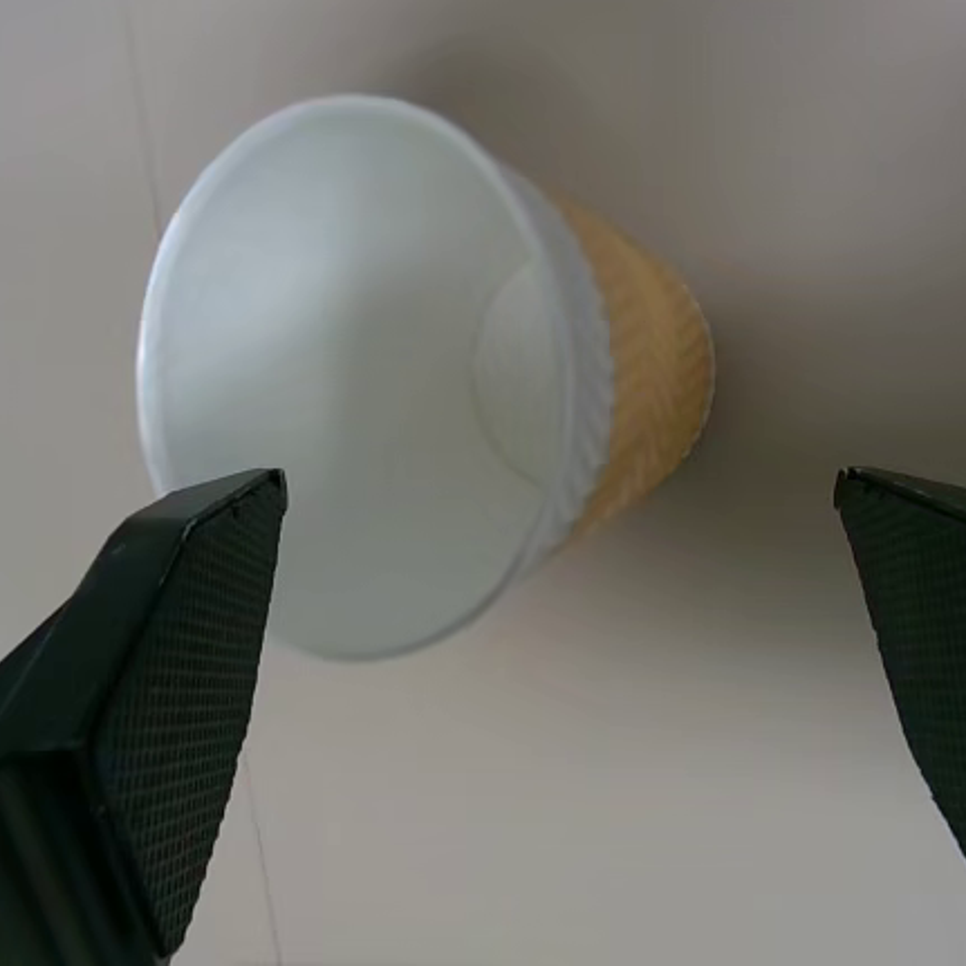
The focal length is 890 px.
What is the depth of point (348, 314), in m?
0.152
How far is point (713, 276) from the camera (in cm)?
16.9
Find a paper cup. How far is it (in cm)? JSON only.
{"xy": [469, 370], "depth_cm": 18.5}
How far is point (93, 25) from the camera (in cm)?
26.0
